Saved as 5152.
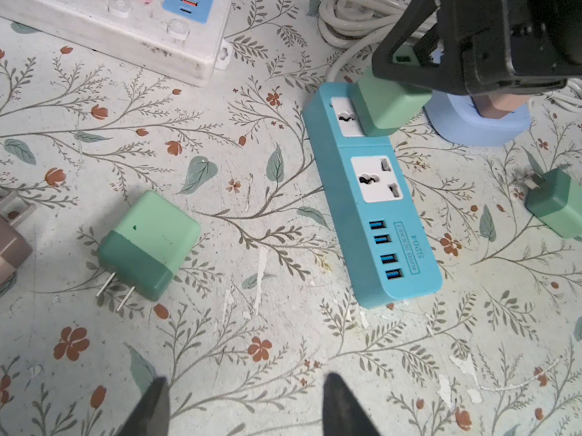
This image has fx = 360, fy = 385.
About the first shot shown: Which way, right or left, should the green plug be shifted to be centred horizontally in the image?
left
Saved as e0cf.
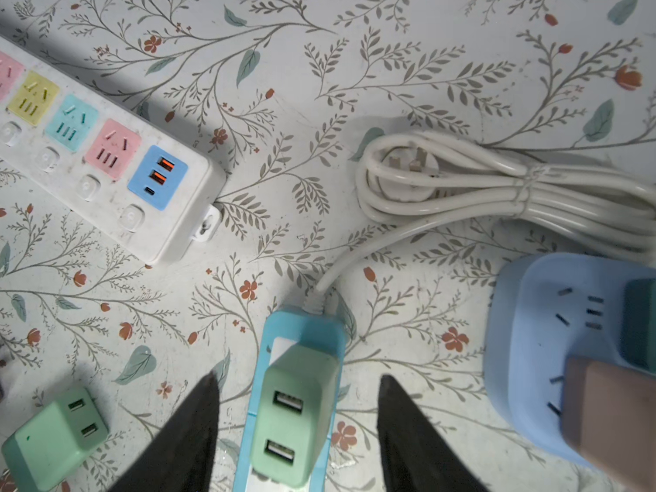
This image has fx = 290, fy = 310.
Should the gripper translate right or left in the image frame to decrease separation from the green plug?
left
